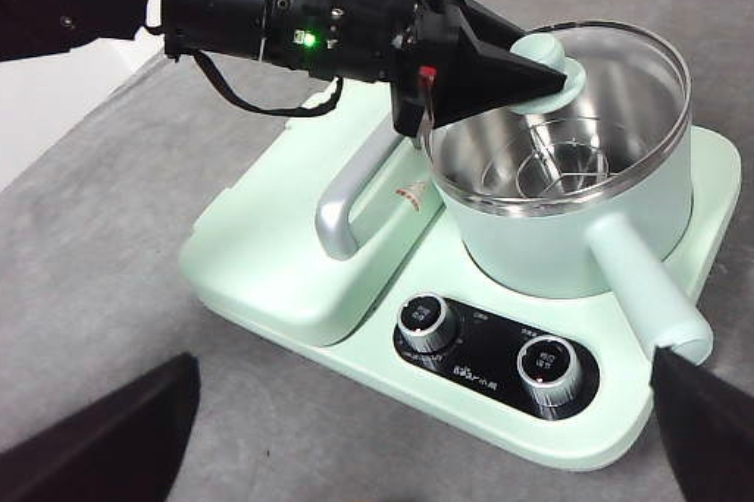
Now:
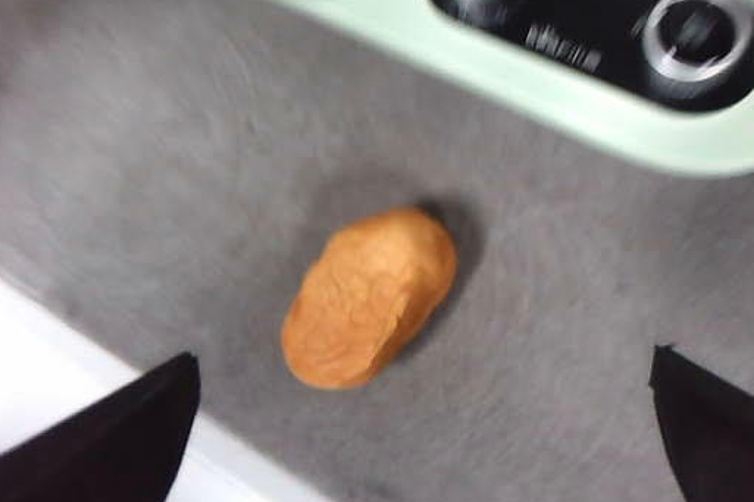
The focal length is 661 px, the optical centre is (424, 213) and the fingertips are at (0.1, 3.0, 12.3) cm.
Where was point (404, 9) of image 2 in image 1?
[382, 358]
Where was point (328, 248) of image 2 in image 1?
out of view
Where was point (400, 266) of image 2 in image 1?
out of view
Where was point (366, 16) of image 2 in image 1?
[359, 363]
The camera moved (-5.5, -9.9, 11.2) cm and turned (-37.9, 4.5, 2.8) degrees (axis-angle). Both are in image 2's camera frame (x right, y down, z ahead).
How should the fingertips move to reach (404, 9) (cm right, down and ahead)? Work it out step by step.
In image 1: (382, 358)
Lens distortion: small
Corrected for the turn = (382, 358) rotated by (37.9, -4.5, -2.8) degrees = (318, -100)
Disparity in y = -100 - 9 = -109 px
Pixels from centre = -100 - 213 = -313 px
Depth = (focal length * move down - pixels from centre * move ahead) / disparity = (661 * (-9.9) - (-313) * 11.2) / (-109) = (-6543.9 - (-3505.6)) / (-109) = -3038.3 / (-109) = 27.9 cm
Right of the camera = (x - centre x) * depth / focal length = (404 - 424) * 27.9 / 661 = -0.8 cm
Down from the camera = (y - centre y) * depth / focal length = (9 - 213) * 27.9 / 661 = -8.6 cm
From the fingertips = (right, down, depth) - fingertips = (-0.8, -8.6, 27.9) - (0.1, 3.0, 12.3) = (-0.9, -11.6, 15.6) cm
Between the fingers? no
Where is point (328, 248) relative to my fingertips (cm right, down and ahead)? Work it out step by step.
In image 1: out of view, so can't triangulate
Depth by eye ≈ 28.8 cm
Right of the camera = (x - centre x) * depth / focal length = (328 - 424) * 28.8 / 661 = -4.2 cm
Down from the camera = (y - centre y) * depth / focal length = (248 - 213) * 28.8 / 661 = 1.5 cm
From the fingertips = (right, down, depth) - fingertips = (-4.2, 1.5, 28.8) - (0.1, 3.0, 12.3) = (-4.3, -1.5, 16.5) cm
Between the fingers? no
